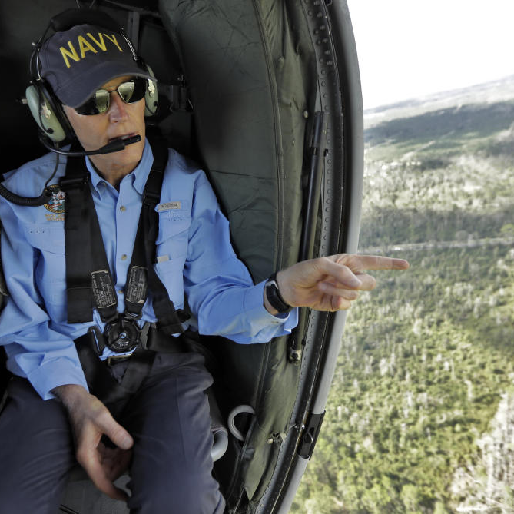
how about the light blue shirt, is it farther than 200 centimetres from the camera
no
Compute the depth of the sunglasses @ (x=105, y=97) in camera coordinates. (Unit: centimetres)
approximately 89.6 centimetres
Can you tell how far the headset ear cup @ (x=44, y=113) is from the camera, in centimetres?
approximately 91.9 centimetres
How far is the navy baseball cap from me, looking through this camera, in centimetres?
approximately 87.9 centimetres
Compute the depth of the spot at (x=247, y=393) in camera coordinates. (Unit: centimetres)
approximately 109.9 centimetres
How far apart, point to point, are the navy baseball cap @ (x=85, y=61) and the headset ear cup @ (x=44, y=113), in centimetres?
approximately 11.9 centimetres
How far is the gray trousers @ (x=50, y=459) away from the light blue shirt @ (x=118, y=216), in centimetres?
approximately 44.1 centimetres
